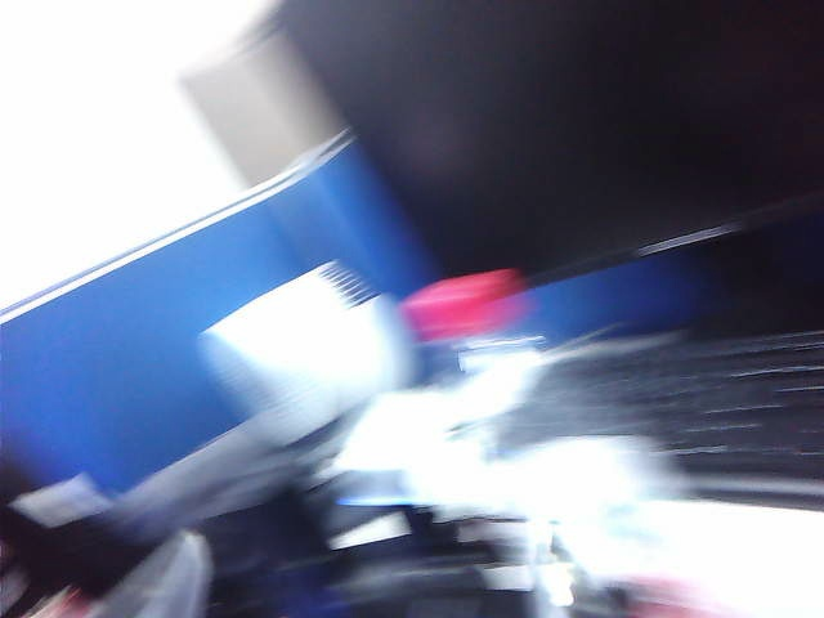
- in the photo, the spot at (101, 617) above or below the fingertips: below
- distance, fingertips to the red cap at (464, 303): 14.3cm
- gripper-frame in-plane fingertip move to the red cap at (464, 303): right: 2.4cm, down: 3.7cm
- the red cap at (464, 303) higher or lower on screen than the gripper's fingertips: higher
